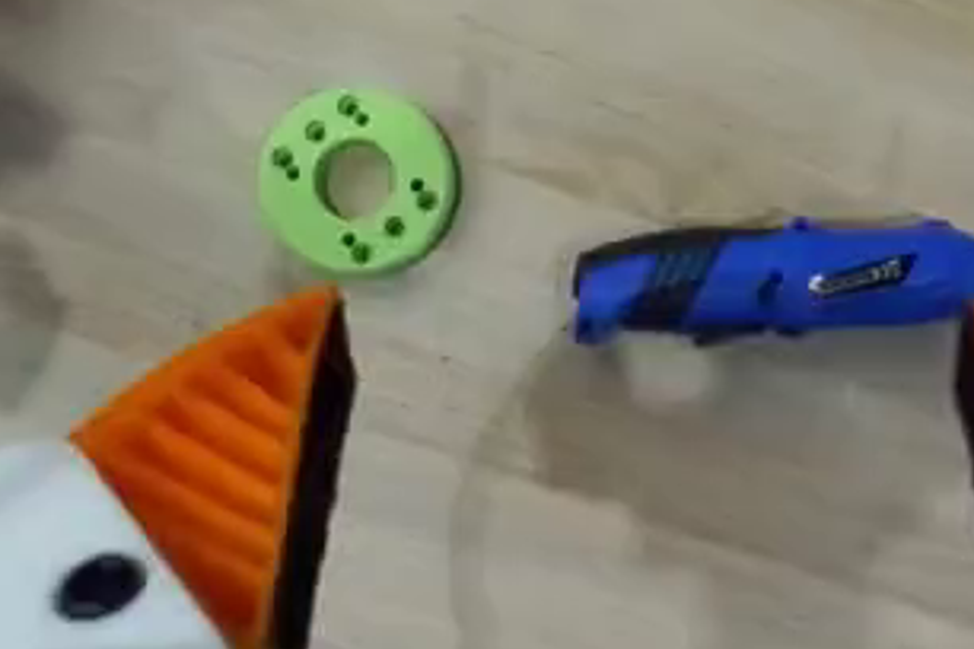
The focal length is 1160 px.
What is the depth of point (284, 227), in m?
0.533
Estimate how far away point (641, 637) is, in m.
0.550
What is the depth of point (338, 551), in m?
0.544
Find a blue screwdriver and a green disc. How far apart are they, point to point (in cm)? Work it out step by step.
Blue screwdriver: at (711, 281), depth ~ 52.3 cm
Green disc: at (380, 243), depth ~ 53.4 cm
Offset across the image ~ 15.2 cm
Depth offset = 53.4 - 52.3 = 1.1 cm
Distance = sqrt(offset across the image**2 + depth offset**2) = sqrt(15.2**2 + 1.1**2) = 15.2 cm
